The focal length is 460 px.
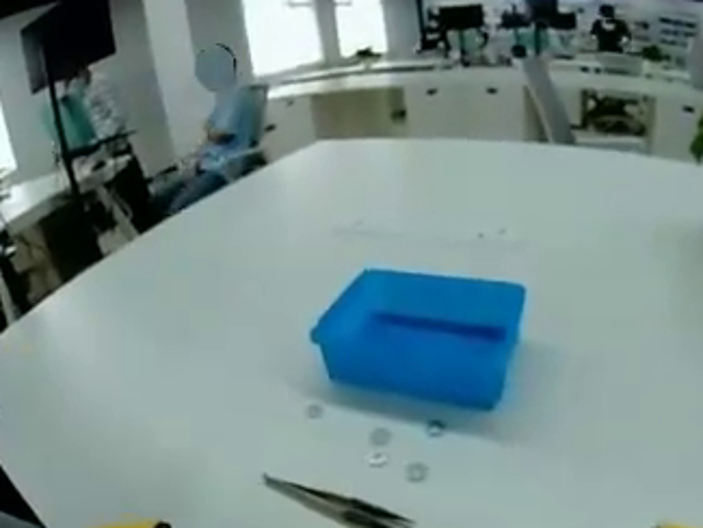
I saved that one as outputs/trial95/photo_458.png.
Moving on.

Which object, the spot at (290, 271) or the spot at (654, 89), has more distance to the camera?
The spot at (654, 89).
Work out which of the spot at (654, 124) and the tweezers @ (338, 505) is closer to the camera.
The tweezers @ (338, 505).
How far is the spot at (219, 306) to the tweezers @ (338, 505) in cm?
About 33.6 cm.
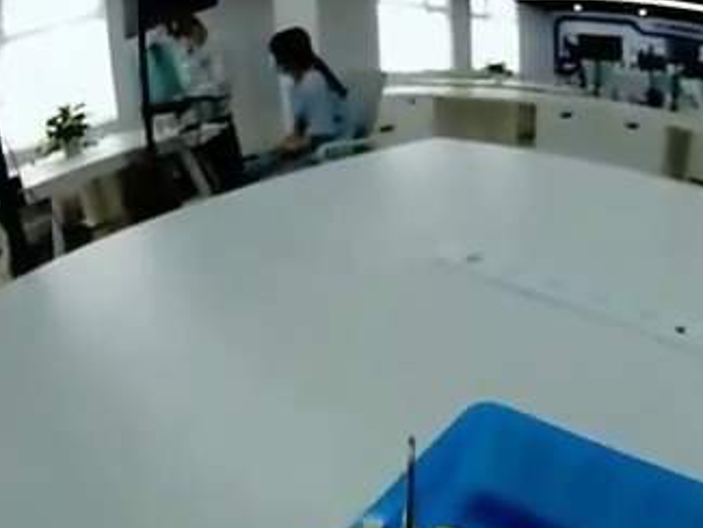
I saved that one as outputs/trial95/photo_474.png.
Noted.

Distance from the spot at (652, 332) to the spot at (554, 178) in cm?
About 45.2 cm.
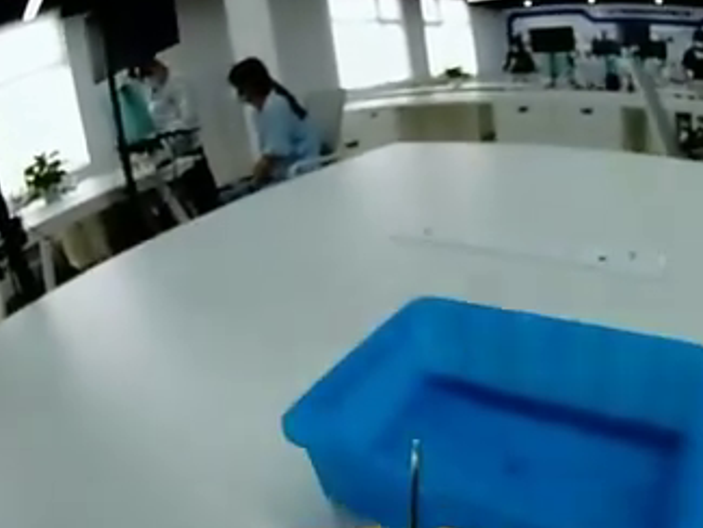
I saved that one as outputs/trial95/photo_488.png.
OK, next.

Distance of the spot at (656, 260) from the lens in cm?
About 35.3 cm.
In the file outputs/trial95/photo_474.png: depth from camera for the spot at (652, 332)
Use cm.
About 28.3 cm.
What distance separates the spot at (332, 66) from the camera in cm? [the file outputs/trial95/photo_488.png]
About 420.2 cm.
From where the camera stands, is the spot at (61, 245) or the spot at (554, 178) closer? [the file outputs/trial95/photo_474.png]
The spot at (554, 178).
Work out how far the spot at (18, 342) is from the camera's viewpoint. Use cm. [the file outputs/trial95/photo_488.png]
About 46.3 cm.
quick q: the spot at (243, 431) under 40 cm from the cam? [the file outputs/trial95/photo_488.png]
Yep.
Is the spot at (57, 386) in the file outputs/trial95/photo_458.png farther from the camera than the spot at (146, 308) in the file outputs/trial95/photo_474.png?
Yep.
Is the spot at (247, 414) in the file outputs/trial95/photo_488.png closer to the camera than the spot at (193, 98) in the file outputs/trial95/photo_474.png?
Yep.
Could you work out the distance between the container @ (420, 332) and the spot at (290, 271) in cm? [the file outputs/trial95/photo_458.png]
About 23.4 cm.
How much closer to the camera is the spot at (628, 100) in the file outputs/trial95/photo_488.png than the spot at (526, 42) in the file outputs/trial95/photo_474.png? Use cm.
336.1 cm.
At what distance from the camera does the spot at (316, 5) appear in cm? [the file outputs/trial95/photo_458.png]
About 552.9 cm.
